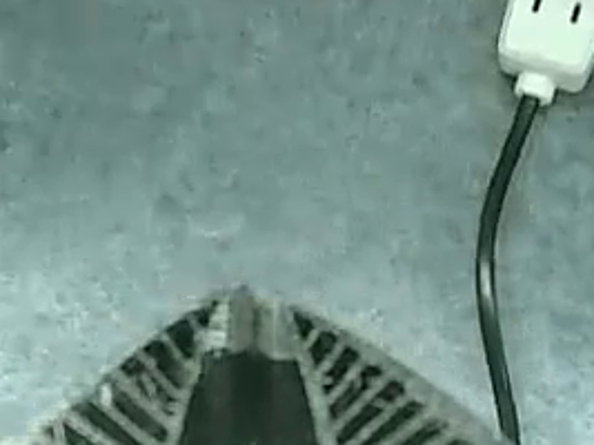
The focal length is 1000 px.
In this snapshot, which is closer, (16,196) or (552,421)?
(552,421)

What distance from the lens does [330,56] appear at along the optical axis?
0.32m

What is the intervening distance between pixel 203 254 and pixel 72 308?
4.5cm

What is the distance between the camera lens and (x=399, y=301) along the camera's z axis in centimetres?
30.2

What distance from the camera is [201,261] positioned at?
1.047 ft

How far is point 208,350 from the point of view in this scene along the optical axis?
0.385 feet

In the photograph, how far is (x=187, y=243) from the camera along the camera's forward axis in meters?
0.32

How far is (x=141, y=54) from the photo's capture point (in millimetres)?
340

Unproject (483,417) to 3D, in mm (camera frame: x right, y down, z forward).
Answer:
(53, 55, 291)

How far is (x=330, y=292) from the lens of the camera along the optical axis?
1.009 ft

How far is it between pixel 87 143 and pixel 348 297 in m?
0.10

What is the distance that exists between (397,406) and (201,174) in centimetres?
22.6

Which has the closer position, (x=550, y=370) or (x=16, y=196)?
(x=550, y=370)

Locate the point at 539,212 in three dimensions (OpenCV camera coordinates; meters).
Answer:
(0.073, -0.003, 0.298)

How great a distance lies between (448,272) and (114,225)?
0.11m

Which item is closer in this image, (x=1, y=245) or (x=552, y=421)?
(x=552, y=421)

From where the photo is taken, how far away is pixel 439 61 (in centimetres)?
31.5

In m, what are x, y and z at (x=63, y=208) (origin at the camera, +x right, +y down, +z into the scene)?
(-0.077, -0.005, 0.334)

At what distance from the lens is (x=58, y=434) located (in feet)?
0.33

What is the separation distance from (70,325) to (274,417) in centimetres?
21.5

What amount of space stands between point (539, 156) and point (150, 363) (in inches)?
8.34
